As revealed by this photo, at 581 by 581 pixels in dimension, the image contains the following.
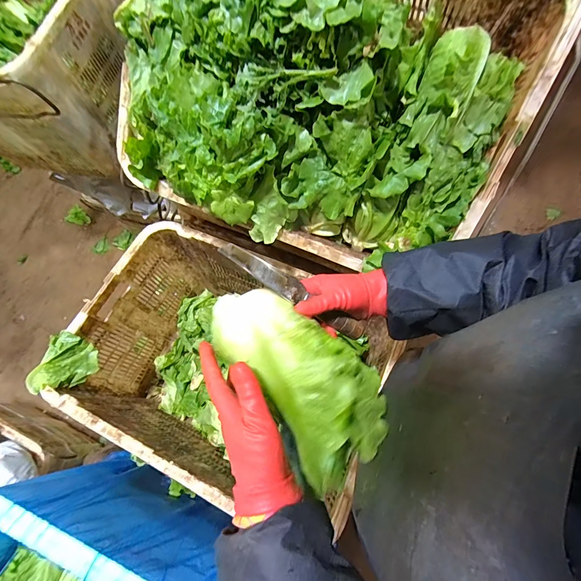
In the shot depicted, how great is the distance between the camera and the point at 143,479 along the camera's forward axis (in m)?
0.738

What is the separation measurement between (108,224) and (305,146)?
1451 mm

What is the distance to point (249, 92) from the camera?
0.479m

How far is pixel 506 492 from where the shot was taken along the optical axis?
161 millimetres

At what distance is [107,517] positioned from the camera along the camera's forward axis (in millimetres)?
536

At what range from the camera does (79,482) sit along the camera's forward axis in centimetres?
60.5

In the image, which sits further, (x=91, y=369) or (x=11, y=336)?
(x=11, y=336)

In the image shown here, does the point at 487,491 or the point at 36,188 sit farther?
the point at 36,188

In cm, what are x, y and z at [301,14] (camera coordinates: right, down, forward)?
(1.4, -35.3, 40.2)

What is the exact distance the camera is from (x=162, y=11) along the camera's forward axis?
51.5 cm

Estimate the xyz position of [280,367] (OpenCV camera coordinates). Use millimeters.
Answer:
(-10, 75, 307)

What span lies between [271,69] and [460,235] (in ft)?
1.284

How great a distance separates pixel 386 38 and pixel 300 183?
0.225 m

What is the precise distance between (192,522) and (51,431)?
2.429ft

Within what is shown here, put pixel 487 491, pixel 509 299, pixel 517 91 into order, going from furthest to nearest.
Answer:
pixel 517 91, pixel 509 299, pixel 487 491

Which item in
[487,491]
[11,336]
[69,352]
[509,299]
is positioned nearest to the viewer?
[487,491]

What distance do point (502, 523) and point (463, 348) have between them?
0.450 ft

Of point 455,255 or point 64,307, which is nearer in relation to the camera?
point 455,255

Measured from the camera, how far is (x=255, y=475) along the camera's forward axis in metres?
0.253

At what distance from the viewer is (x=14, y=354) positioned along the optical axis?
4.448 feet

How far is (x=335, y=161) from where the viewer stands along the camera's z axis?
530 millimetres

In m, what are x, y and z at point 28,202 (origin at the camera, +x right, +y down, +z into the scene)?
(-1.397, -0.469, 1.676)

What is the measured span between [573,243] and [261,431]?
0.338 metres
